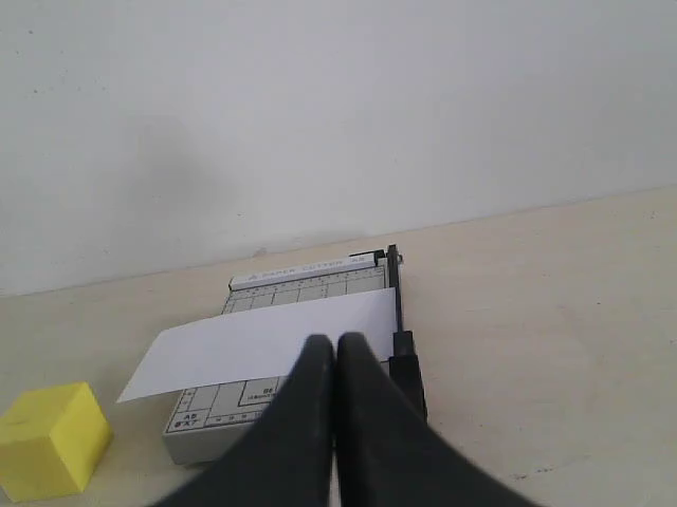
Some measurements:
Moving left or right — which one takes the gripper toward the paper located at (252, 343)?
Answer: left
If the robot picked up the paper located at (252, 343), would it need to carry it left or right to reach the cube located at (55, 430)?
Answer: left
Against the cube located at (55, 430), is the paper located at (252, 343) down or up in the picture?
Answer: up
